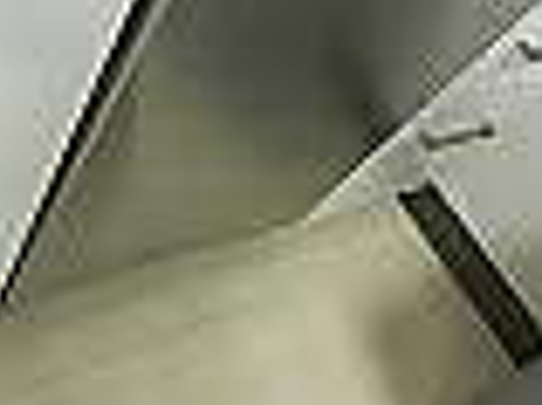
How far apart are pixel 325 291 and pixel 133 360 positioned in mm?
479

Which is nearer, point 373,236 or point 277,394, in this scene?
point 277,394

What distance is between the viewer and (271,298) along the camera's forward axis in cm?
124.9

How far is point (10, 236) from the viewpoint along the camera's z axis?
0.69 m

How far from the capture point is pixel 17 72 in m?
0.46

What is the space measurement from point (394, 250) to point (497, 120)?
38.5cm

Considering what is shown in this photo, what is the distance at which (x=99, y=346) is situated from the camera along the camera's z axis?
99.1 cm

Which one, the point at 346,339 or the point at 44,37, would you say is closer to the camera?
the point at 44,37

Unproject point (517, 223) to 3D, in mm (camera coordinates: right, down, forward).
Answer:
(567, 48, 1485)

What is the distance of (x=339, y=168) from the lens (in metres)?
1.08

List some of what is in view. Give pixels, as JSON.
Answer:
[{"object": "dishwasher", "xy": [284, 92]}]

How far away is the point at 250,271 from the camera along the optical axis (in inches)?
49.60

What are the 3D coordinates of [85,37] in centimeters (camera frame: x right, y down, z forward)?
(-14.2, -12.6, 46.9)

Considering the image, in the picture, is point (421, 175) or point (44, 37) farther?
point (421, 175)

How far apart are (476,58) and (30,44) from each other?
70.2 centimetres

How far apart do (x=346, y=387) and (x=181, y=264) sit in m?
0.40

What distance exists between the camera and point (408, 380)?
1320mm

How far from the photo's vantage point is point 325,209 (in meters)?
1.29
